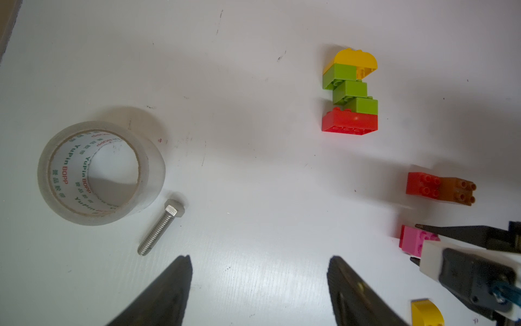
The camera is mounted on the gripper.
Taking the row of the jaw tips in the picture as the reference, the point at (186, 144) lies above it.
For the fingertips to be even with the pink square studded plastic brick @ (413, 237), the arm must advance 12 centimetres.
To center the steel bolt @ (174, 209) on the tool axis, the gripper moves 10 centimetres left and 5 centimetres down.
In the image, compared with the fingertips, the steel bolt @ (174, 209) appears higher.
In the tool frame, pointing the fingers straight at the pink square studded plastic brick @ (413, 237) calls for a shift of 21 centimetres right and 11 centimetres down.
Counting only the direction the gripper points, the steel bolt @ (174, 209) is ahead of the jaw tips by 10 centimetres.
